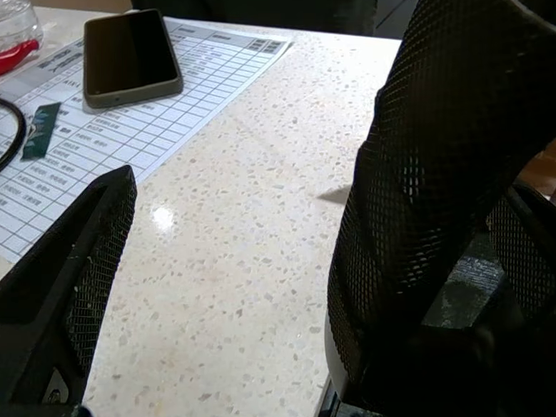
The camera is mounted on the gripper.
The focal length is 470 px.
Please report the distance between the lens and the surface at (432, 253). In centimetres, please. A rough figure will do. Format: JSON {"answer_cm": 9}
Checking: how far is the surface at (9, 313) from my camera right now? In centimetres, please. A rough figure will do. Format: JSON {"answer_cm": 6}
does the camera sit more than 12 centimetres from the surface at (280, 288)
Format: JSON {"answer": true}
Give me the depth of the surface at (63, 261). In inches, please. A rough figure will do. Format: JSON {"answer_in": 3}
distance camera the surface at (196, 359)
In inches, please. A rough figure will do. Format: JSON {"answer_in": 8}
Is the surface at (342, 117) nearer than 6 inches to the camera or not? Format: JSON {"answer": false}
